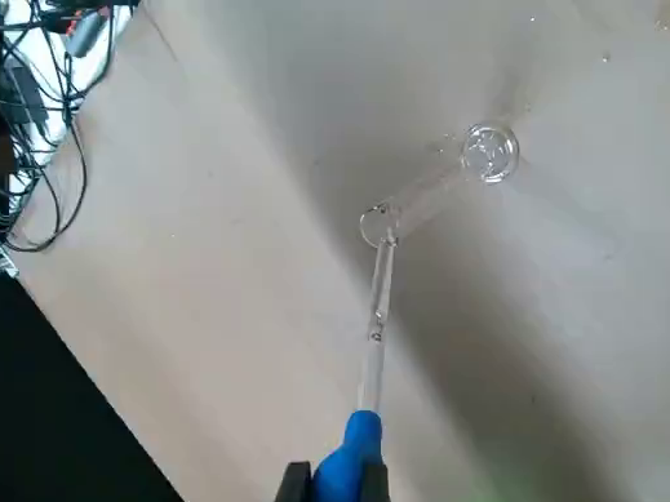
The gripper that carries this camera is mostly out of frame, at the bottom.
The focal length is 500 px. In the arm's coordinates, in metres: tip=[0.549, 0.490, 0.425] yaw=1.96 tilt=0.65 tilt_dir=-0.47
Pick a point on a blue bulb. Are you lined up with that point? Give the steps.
Blue bulb: at (344, 496)
Where the gripper would land, going straight down: (377, 438)
Gap right in the image ≈ 0.007 m (measured in the arm's xy plane; from this camera angle, the point appears left of the landing spot)
Gap up in the image ≈ 0.009 m (measured in the arm's xy plane; from this camera angle, the point appears below the landing spot)
Image right, in the arm's axes = (cos(yaw), sin(yaw)) = (cos(1.96), sin(1.96)) = (-0.379, 0.925)
Image up, in the arm's axes = (-sin(yaw), cos(yaw)) = (-0.925, -0.379)
Move = gap right × image right + gap up × image up = 0.007 × (-0.379, 0.925) + 0.009 × (-0.925, -0.379) = (-0.011, 0.003) m
Target = tip + move = (0.549, 0.490) + (-0.011, 0.003) = (0.538, 0.493) m
Length of the move = √((-0.011)² + 0.003²) = 0.011 m
Lined up (within 0.02 m)? 0.011 < 0.02, so yes
